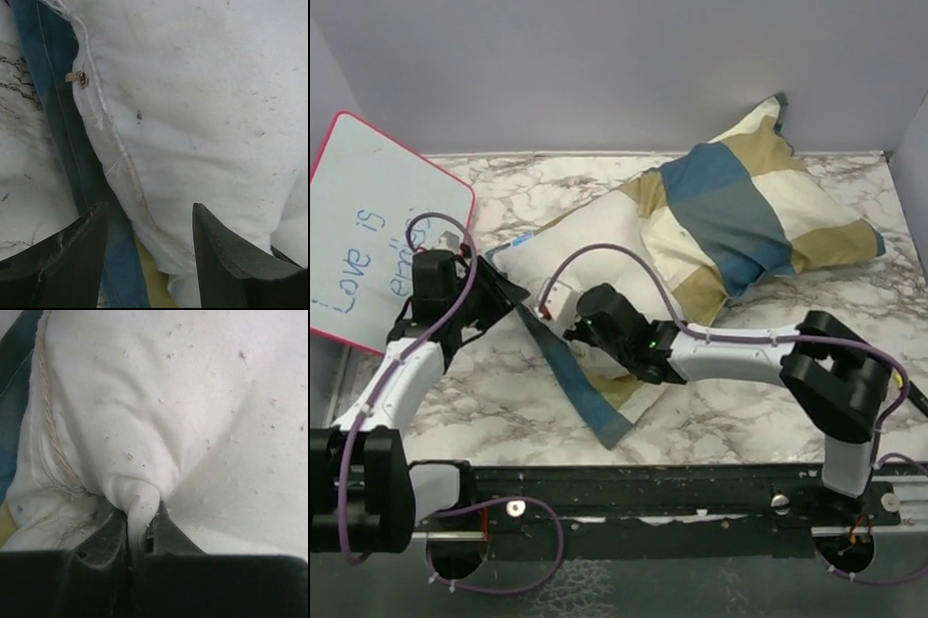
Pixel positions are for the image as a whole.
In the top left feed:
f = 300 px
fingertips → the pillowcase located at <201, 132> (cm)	4.6
